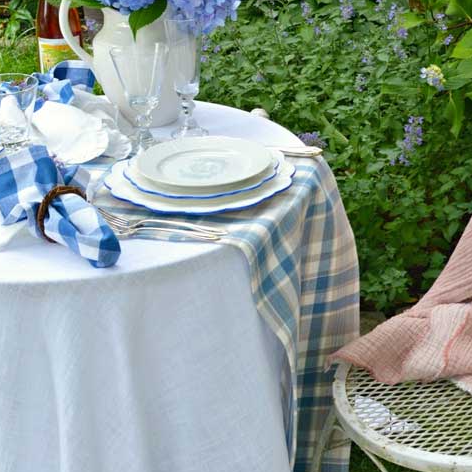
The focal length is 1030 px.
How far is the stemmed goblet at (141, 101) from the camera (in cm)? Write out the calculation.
Endpoints: (116, 46), (143, 149)
Physical span: about 20.4 cm
Apparent span = sqrt((143 - 116)^2 + (149 - 46)^2) = 106 px
Depth = focal length * physical span / apparent span = 1030 * 20.4 / 106 = 198.2 cm
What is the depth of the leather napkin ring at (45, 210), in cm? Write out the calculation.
Endpoints: (77, 187), (39, 236)
Physical span: about 9.7 cm
Apparent span = sqrt((77 - 39)^2 + (236 - 187)^2) = 62 px
Depth = focal length * physical span / apparent span = 1030 * 9.7 / 62 = 161.1 cm
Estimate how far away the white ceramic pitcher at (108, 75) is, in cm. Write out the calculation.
Endpoints: (121, 14), (122, 127)
Physical span: about 22.1 cm
Apparent span = sqrt((122 - 121)^2 + (127 - 14)^2) = 113 px
Depth = focal length * physical span / apparent span = 1030 * 22.1 / 113 = 201.4 cm
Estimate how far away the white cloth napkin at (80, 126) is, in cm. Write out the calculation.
Endpoints: (35, 136), (126, 136)
Physical span: about 16.9 cm
Apparent span = 126 - 35 = 91 px
Depth = focal length * physical span / apparent span = 1030 * 16.9 / 91 = 191.3 cm
